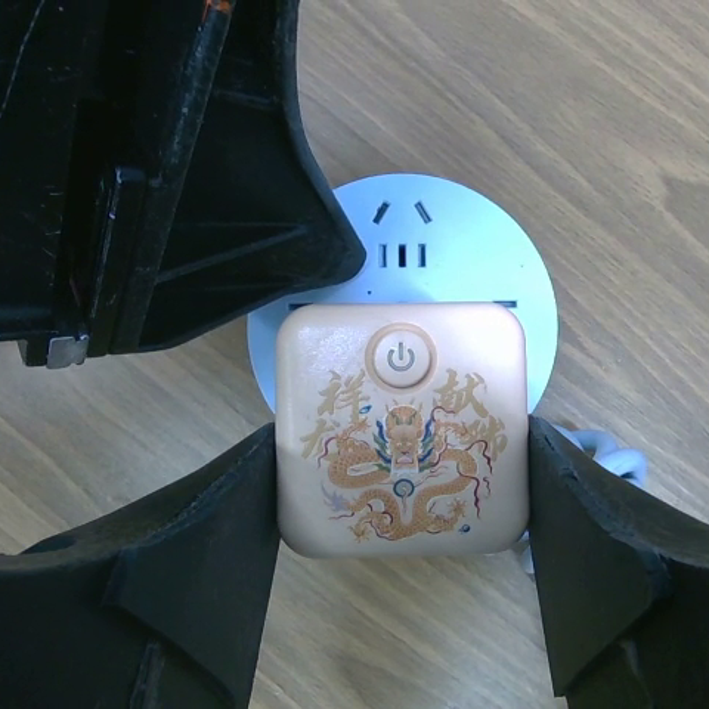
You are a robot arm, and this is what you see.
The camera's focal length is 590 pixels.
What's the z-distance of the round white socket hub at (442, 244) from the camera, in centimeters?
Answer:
18.8 cm.
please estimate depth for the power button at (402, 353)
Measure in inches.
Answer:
5.0 in.
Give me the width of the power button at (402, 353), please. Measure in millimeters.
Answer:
12 mm.
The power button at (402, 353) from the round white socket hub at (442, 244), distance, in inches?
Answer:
2.8 in.
